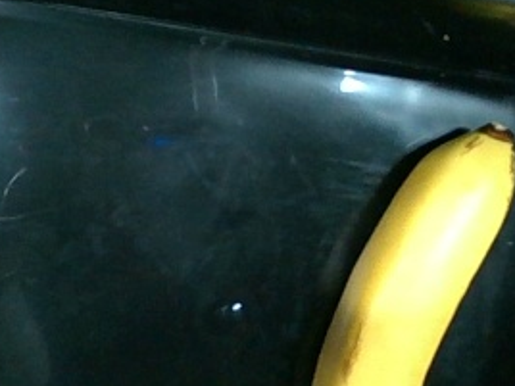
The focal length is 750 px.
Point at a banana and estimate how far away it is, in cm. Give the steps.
Pixel: (427, 246)
Opposite edges: (332, 323), (432, 356)
Size in the image = sqrt((432 - 332)^2 + (356 - 323)^2) = 105 px
Actual size ≈ 3.7 cm
Distance from the camera = focal length * actual size / size in the image = 750 * 3.7 / 105 = 26.4 cm
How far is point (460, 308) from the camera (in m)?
0.30
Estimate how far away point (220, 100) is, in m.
0.29
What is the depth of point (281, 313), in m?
0.30
